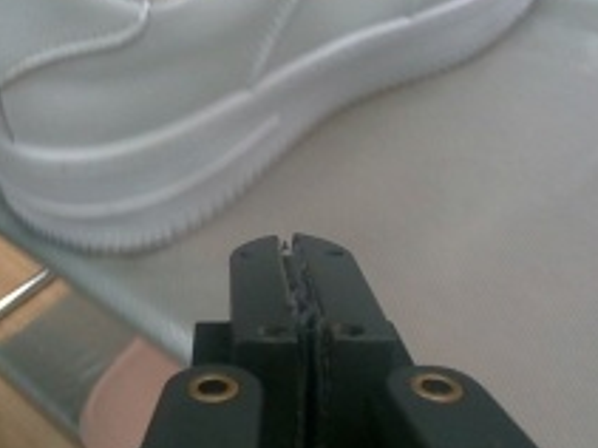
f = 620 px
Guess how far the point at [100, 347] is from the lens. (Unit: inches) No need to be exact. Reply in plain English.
The camera is separated from the point at [100, 347] by 15 in.
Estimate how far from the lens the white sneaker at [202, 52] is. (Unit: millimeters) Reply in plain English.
The range from the camera to the white sneaker at [202, 52] is 174 mm.
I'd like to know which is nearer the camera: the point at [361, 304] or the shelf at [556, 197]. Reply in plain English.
Checking the point at [361, 304] against the shelf at [556, 197], the one with less depth is the point at [361, 304].
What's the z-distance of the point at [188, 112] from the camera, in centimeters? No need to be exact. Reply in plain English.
The z-distance from the camera to the point at [188, 112] is 18 cm.
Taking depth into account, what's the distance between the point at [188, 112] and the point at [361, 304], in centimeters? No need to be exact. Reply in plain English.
The direct distance between the point at [188, 112] and the point at [361, 304] works out to 11 cm.
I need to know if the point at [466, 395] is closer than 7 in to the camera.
yes
